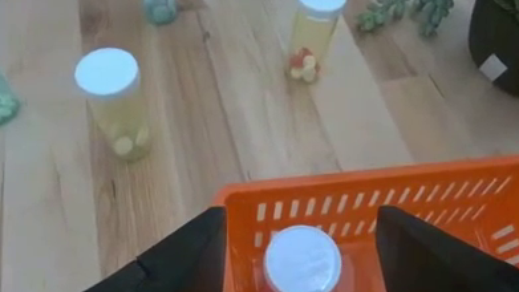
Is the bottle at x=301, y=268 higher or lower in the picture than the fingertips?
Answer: lower
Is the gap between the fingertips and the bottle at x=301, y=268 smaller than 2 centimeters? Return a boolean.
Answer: false
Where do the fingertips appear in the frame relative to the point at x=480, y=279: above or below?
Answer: above
